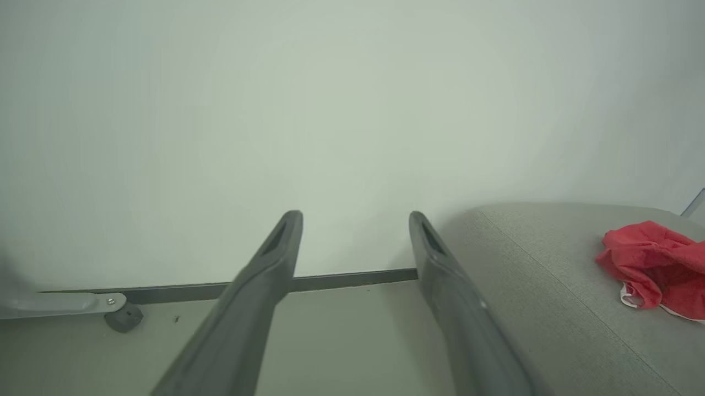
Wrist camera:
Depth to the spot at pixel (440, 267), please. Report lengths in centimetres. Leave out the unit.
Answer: 8.7
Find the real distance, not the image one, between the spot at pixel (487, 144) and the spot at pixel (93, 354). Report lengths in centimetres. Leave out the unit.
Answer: 92.3
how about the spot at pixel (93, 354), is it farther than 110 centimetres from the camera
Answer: no
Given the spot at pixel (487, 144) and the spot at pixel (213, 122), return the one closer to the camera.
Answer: spot at pixel (213, 122)
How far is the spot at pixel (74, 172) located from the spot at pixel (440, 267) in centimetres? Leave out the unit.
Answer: 57.7
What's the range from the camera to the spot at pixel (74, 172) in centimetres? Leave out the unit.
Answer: 40.1
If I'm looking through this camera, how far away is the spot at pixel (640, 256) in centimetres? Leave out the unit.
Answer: 40.4
